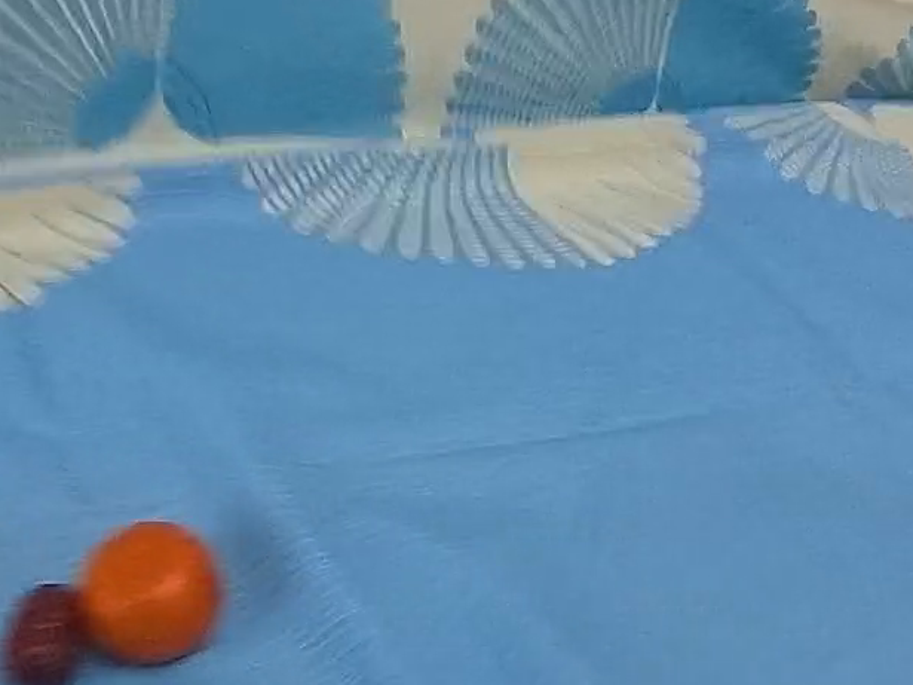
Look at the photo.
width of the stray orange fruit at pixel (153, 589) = 3.6 centimetres.
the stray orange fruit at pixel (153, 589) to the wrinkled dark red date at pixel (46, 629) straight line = 3.0 centimetres.
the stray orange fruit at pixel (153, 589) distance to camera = 27.8 centimetres.
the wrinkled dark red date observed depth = 27.7 centimetres.
